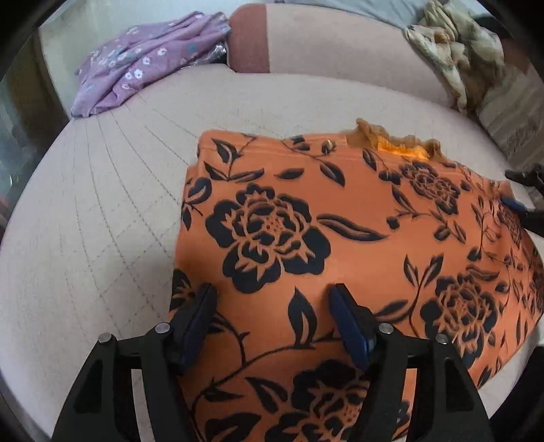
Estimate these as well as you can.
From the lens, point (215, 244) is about 0.123m away.
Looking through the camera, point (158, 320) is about 0.114m away.
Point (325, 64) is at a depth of 0.374m.
